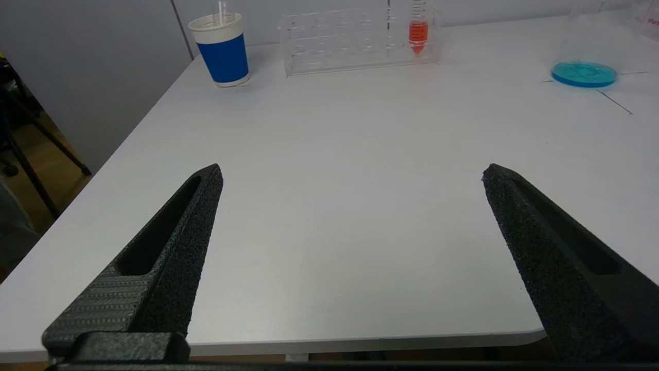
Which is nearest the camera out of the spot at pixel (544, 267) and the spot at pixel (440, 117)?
the spot at pixel (544, 267)
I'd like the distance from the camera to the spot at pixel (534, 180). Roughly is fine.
about 299 mm
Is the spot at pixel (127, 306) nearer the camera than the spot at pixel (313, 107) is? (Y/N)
Y
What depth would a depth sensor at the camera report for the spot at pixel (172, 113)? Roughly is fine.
about 485 mm
